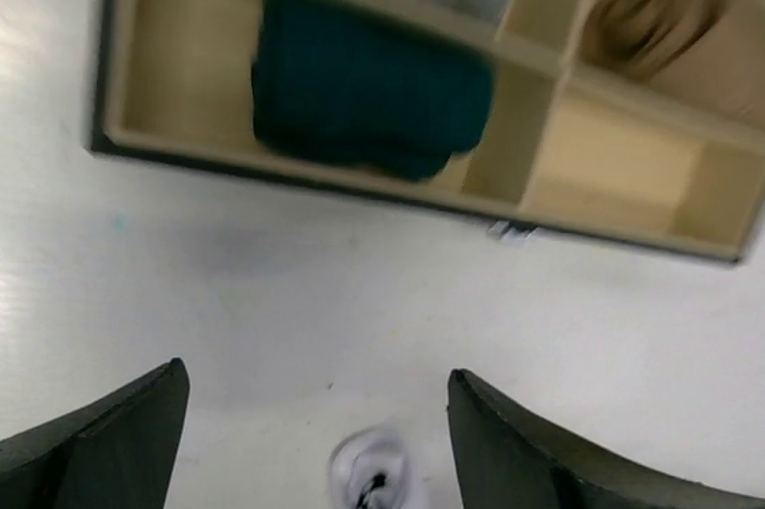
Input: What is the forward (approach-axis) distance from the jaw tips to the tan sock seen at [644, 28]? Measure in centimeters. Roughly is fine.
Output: I'd say 15 centimeters.
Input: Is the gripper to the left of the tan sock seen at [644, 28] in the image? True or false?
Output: true
